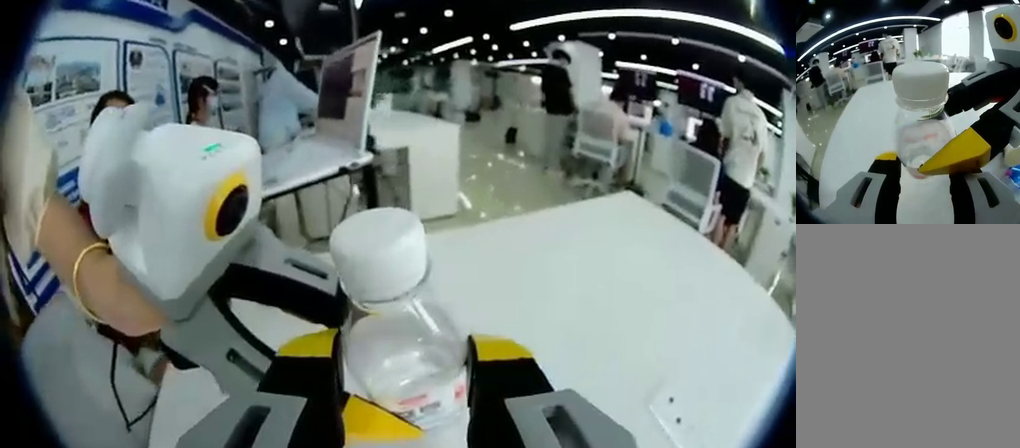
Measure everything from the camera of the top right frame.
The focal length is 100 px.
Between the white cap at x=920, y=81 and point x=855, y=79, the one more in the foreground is the white cap at x=920, y=81.
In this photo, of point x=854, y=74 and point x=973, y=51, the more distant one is point x=854, y=74.
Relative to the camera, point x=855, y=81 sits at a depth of 2.9 m.
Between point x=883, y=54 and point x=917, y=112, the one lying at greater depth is point x=883, y=54.
